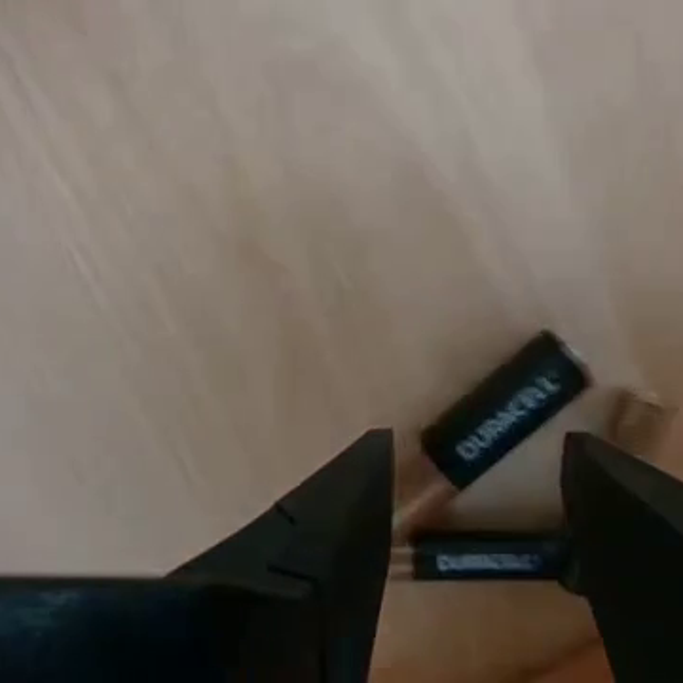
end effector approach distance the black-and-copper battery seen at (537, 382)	0.7 cm
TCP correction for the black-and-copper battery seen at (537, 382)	1.0 cm to the right; 1.0 cm up
